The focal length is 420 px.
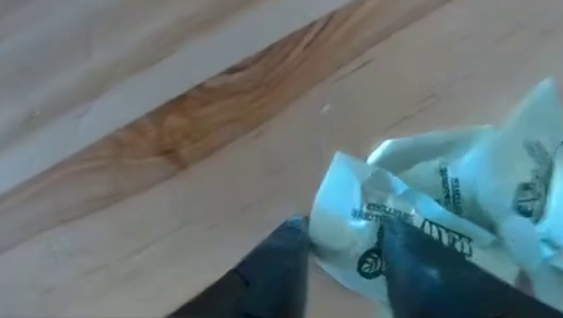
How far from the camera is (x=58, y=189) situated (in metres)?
0.097

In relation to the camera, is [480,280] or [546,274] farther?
[546,274]

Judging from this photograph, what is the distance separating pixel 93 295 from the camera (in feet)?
0.352

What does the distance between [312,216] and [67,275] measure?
61 mm

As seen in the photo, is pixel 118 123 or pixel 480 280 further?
pixel 118 123

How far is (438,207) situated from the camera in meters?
0.102

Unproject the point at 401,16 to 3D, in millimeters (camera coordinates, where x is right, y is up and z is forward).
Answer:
(26, 31, 91)

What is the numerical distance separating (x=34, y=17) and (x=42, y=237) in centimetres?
4.9

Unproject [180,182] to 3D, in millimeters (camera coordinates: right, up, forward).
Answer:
(-23, -5, 100)

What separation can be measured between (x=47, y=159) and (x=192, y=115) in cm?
3.3

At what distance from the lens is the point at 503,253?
107 millimetres

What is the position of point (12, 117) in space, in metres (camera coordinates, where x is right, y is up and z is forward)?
(-0.056, 0.009, 0.091)

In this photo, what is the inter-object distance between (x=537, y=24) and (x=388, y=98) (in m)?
0.039

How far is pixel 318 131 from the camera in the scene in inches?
3.87

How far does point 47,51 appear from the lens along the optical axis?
0.088 m

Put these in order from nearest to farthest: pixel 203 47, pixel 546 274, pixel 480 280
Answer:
1. pixel 480 280
2. pixel 203 47
3. pixel 546 274

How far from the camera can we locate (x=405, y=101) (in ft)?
0.321

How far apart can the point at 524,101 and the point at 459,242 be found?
3.9 centimetres

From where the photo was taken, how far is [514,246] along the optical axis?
4.18 inches

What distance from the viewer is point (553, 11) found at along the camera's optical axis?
0.094m

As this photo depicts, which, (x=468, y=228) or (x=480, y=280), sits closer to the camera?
(x=480, y=280)

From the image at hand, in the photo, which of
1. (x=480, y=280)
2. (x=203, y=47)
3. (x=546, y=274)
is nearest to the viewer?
(x=480, y=280)
